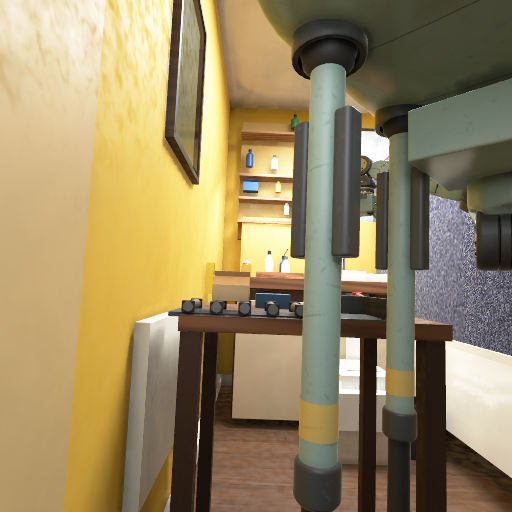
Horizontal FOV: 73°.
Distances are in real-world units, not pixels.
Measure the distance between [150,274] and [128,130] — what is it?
37.5 centimetres

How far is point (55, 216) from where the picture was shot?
18.38 inches

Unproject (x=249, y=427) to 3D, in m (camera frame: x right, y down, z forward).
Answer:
(-0.040, 1.061, 2.126)

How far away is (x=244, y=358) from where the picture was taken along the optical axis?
2.14 meters

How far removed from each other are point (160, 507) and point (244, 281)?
2.799 ft

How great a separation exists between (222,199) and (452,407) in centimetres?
210.6

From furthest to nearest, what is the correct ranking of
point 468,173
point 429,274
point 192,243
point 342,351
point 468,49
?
point 342,351, point 429,274, point 192,243, point 468,173, point 468,49

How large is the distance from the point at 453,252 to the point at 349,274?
2.160ft

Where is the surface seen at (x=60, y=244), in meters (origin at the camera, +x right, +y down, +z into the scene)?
(-0.274, -0.016, 0.482)

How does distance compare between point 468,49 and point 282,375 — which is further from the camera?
point 282,375

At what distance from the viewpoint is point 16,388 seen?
0.40 m

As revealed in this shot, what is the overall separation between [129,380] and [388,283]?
613mm

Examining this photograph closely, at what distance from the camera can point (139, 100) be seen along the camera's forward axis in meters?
0.79

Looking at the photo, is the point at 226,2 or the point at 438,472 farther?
the point at 226,2

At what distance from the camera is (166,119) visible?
101.7 cm

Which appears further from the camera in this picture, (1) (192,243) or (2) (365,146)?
(2) (365,146)

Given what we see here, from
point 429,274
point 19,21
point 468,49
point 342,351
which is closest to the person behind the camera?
point 19,21

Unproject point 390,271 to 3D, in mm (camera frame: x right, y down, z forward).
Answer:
(223, 26, 569)

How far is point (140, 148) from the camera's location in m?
0.81

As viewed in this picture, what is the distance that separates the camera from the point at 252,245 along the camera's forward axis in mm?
2880

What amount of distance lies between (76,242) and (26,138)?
0.557 feet

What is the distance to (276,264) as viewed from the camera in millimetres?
2869

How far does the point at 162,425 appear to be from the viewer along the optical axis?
0.97 m
